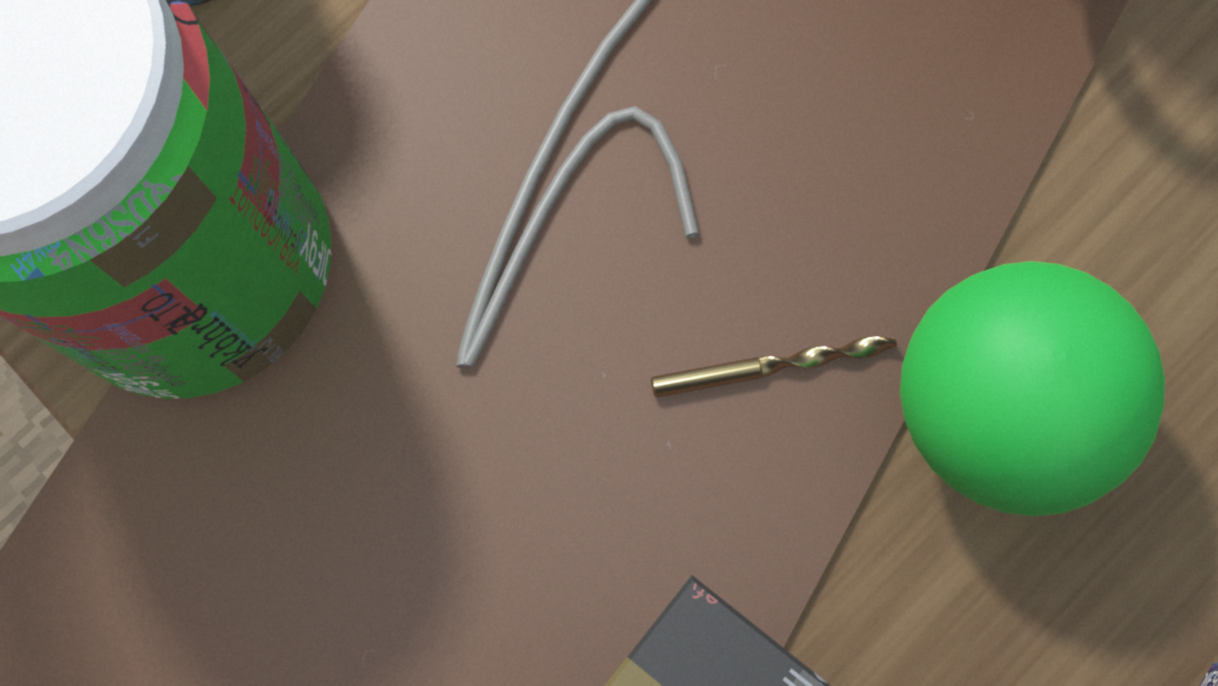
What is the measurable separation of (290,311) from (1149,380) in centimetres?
23.3

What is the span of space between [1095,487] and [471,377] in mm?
178

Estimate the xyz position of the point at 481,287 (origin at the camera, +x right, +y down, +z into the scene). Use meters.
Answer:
(-0.038, -0.017, 0.424)

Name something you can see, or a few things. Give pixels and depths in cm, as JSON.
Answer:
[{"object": "ball", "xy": [1033, 388], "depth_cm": 34.2}]

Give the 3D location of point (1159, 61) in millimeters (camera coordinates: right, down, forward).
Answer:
(169, -87, 436)

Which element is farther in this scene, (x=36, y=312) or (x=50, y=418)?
(x=50, y=418)

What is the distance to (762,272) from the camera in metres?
0.424

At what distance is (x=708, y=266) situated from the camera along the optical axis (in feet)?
1.395

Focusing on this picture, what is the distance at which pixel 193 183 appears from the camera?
1.069 ft

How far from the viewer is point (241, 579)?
1.342 feet

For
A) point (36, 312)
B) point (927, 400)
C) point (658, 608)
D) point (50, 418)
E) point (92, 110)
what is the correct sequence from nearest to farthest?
1. point (92, 110)
2. point (36, 312)
3. point (927, 400)
4. point (658, 608)
5. point (50, 418)

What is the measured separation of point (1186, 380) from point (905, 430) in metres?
0.082

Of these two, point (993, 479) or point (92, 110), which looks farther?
point (993, 479)

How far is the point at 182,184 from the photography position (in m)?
0.322

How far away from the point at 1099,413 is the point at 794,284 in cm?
10.7

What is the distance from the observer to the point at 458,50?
17.77 inches

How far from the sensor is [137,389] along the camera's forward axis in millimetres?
413

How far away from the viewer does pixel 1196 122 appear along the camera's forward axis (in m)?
0.430
